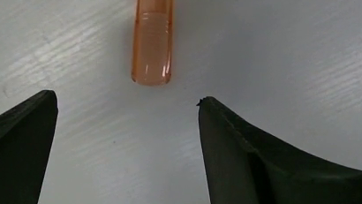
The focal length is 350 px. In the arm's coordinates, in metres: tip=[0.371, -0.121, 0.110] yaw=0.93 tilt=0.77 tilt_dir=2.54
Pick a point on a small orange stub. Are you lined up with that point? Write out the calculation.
Small orange stub: at (154, 19)
Spot straight below the gripper: (136, 71)
Gap right in the picture ≈ 0.012 m
Gap up in the picture ≈ 0.034 m
Picture right, in the arm's axes = (cos(yaw), sin(yaw)) = (cos(0.93), sin(0.93)) = (0.598, 0.802)
Picture up, in the arm's axes = (-sin(yaw), cos(yaw)) = (-0.802, 0.598)
Move = gap right × picture right + gap up × picture up = 0.012 × (0.598, 0.802) + 0.034 × (-0.802, 0.598) = (-0.020, 0.030) m
Goal = tip + move = (0.371, -0.121) + (-0.020, 0.030) = (0.351, -0.091) m
Distance to move = √((-0.020)² + 0.030²) = 0.036 m
Lined up (within 0.02 m)? 0.036 ≥ 0.02, so no
